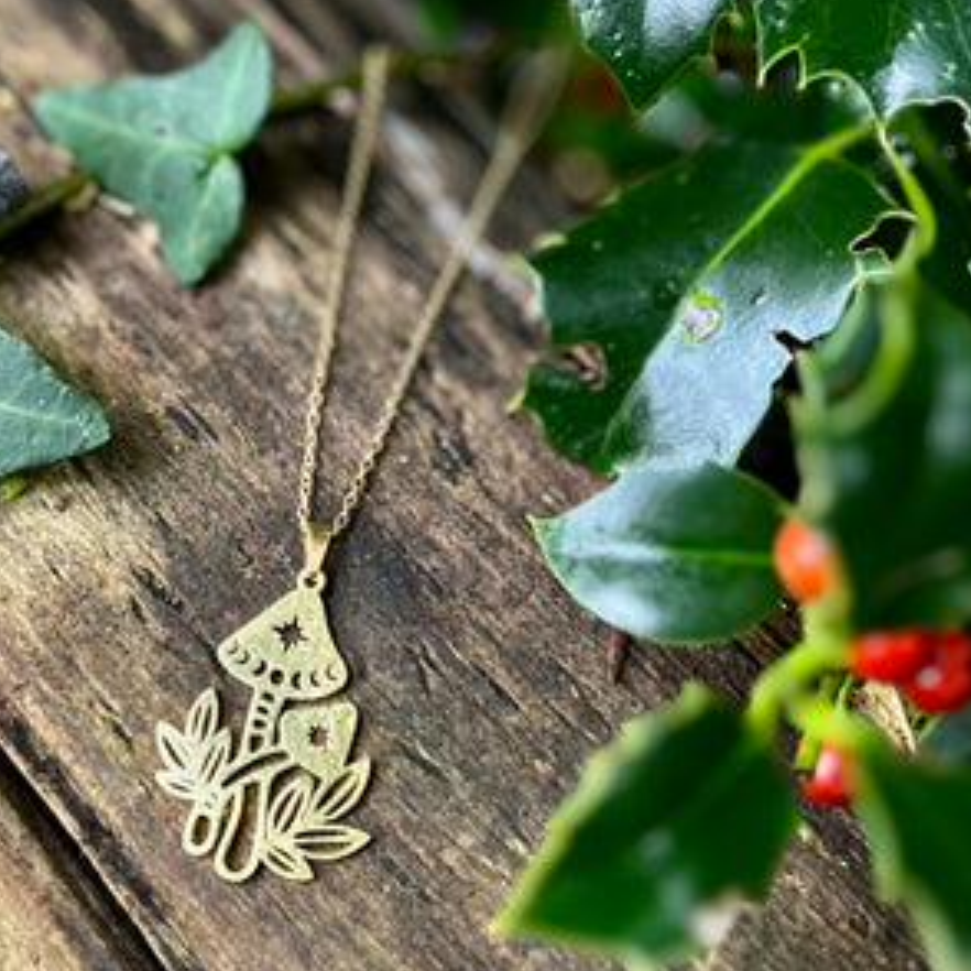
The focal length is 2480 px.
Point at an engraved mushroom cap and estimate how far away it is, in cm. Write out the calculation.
Position in the image: (288, 648)
Endpoints: (216, 652), (335, 648)
Span in pixels = √((335 - 216)² + (652 - 648)²) = 119 px
Physical span ≈ 1.3 cm
Depth = focal length × physical span / span in pixels = 2480 × 1.3 / 119 = 27.1 cm
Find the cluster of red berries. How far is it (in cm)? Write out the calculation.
Position in the image: (876, 652)
Endpoints: (787, 520), (923, 711)
Span in pixels = √((923 - 787)² + (711 - 520)²) = 234 px
Physical span ≈ 2.2 cm
Depth = focal length × physical span / span in pixels = 2480 × 2.2 / 234 = 23.3 cm
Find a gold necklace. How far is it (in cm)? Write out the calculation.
Position in the image: (295, 635)
Endpoints: (236, 880), (533, 67)
Span in pixels = √((533 - 236)² + (880 - 67)²) = 866 px
Physical span ≈ 9.6 cm
Depth = focal length × physical span / span in pixels = 2480 × 9.6 / 866 = 27.5 cm
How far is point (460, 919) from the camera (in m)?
0.269
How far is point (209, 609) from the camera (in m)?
0.286
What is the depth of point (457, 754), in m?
0.278
